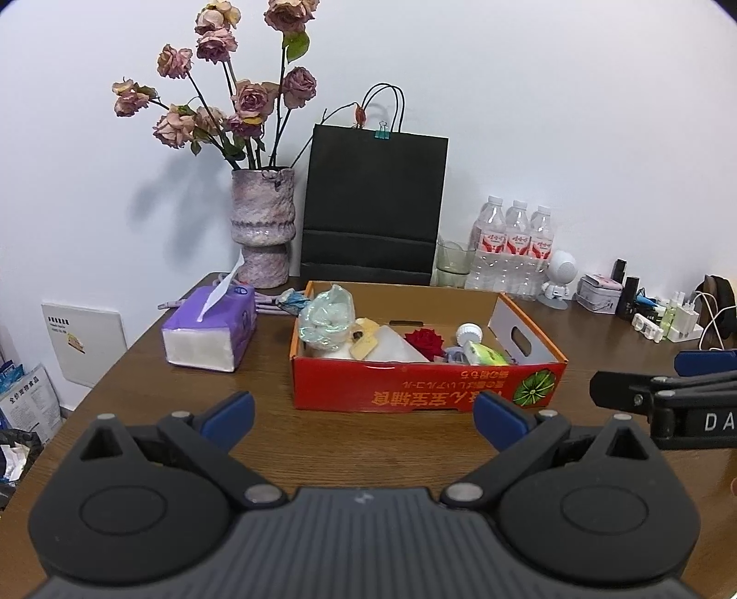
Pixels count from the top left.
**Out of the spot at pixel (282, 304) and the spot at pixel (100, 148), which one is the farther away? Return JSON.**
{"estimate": "spot at pixel (100, 148)"}

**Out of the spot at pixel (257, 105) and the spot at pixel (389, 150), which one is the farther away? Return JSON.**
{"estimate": "spot at pixel (389, 150)"}

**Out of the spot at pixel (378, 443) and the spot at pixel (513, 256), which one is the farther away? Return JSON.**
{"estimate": "spot at pixel (513, 256)"}

